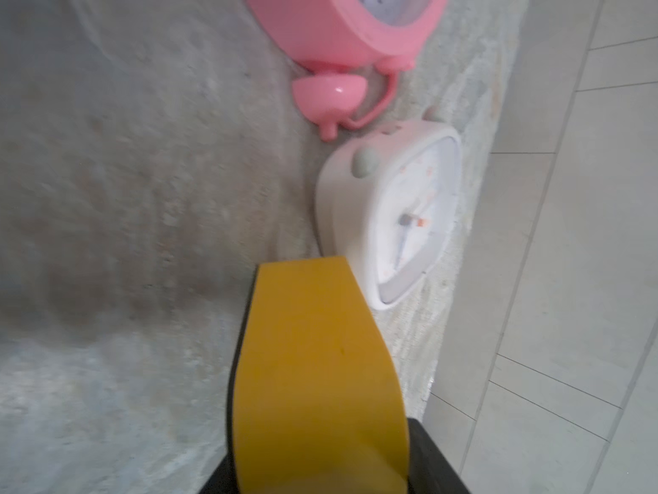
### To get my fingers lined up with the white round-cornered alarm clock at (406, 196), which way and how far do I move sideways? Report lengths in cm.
My estimate is 4.1 cm right.

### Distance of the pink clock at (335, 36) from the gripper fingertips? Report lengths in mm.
The fingertips are 134 mm from the pink clock at (335, 36).

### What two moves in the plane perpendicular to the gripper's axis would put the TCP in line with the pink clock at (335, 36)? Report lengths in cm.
The in-plane displacement from the gripper axis to the pink clock at (335, 36) amounts to 0.1 cm left and 11.3 cm up.

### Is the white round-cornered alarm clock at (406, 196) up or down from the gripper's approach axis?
To aim directly at the white round-cornered alarm clock at (406, 196), the end effector must shift, in its own frame, up.

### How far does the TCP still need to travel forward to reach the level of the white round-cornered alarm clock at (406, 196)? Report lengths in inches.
Estimated 4.1 in.

